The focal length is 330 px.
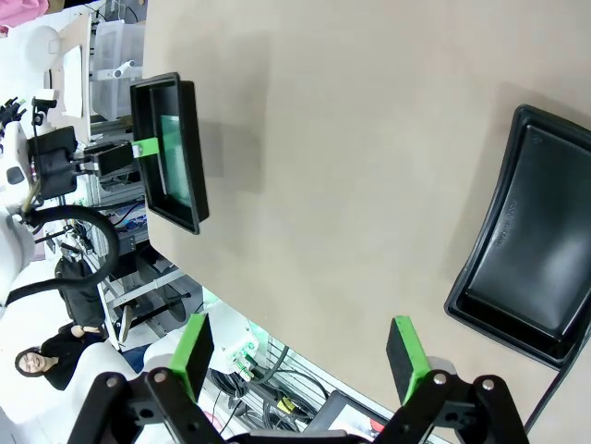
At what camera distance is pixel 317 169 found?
1.161 feet

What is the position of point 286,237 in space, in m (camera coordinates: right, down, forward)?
(-0.009, 0.007, 0.413)

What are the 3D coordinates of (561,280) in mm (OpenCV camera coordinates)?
(234, 42, 217)

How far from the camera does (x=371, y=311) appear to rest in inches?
14.29

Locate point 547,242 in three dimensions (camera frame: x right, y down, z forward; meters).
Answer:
(0.214, 0.009, 0.221)

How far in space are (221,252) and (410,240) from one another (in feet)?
1.016

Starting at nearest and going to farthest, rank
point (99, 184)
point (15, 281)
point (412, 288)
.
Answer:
point (412, 288)
point (99, 184)
point (15, 281)

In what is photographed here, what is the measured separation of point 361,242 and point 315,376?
45.6cm

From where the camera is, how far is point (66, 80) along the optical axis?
1220 millimetres

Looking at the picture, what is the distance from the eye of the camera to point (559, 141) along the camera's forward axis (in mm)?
192

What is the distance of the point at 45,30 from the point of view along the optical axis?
109.7cm

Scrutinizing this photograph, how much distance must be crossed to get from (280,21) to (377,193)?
0.222 m

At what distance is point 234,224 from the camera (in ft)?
1.546

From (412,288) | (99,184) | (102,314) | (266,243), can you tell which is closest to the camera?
(412,288)

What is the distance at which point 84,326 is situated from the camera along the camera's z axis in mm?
1533

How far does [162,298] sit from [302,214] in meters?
2.828

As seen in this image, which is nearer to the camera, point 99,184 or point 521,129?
point 521,129

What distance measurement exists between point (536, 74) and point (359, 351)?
0.359 metres

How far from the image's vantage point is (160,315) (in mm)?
3034

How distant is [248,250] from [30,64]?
1.640 m

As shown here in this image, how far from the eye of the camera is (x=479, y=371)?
0.292 m

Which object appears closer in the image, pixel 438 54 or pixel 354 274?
pixel 438 54

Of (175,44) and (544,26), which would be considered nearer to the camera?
(544,26)
